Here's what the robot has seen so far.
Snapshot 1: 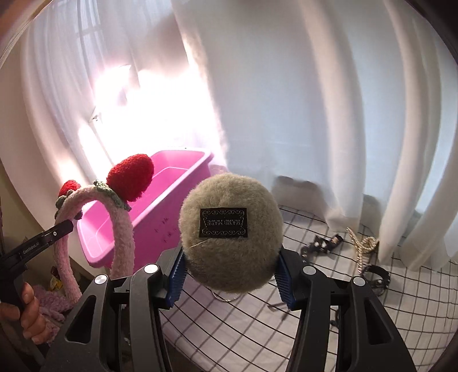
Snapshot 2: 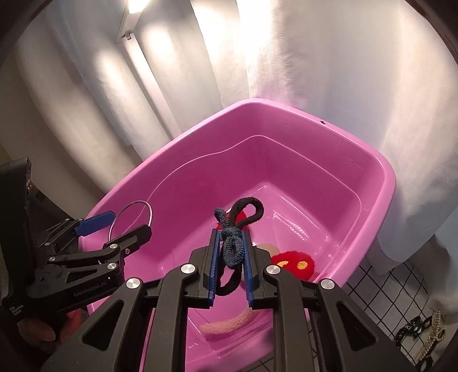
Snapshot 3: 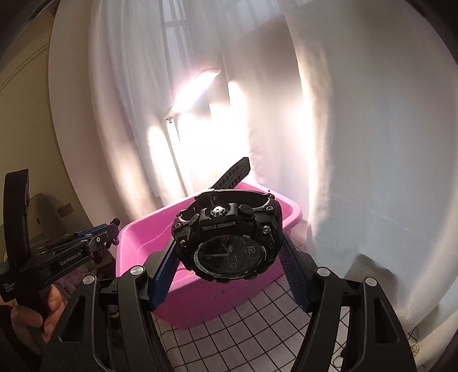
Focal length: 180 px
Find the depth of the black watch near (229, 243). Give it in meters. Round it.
Approximately 0.10 meters.
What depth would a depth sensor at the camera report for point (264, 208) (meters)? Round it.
Roughly 0.10 meters.
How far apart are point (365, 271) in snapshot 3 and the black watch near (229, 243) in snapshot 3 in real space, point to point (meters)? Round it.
It comes to 0.37 meters.
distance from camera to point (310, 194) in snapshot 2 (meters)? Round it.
About 0.28 meters from the camera.
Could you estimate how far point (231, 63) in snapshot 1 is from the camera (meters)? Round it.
The depth is 0.24 meters.
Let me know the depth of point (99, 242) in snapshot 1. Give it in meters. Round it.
Roughly 0.36 meters.
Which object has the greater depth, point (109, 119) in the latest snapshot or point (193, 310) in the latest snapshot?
I'd go with point (109, 119) in the latest snapshot.
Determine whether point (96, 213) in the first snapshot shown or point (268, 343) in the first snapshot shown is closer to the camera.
Point (268, 343) in the first snapshot shown.
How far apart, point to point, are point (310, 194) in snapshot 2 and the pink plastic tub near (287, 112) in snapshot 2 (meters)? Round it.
0.14 meters
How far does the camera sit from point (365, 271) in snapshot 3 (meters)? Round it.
0.27 meters, roughly.
